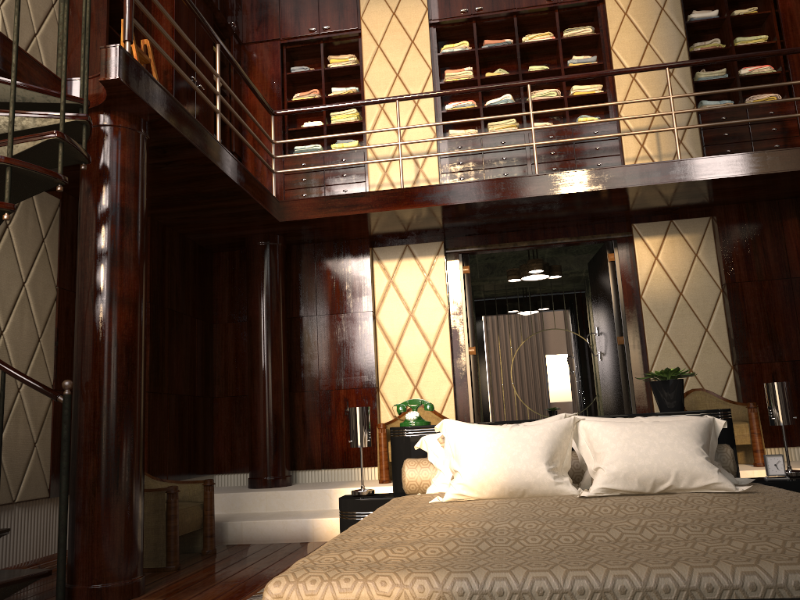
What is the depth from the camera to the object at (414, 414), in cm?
338.6
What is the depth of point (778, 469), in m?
2.78
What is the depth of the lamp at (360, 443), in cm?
314.6
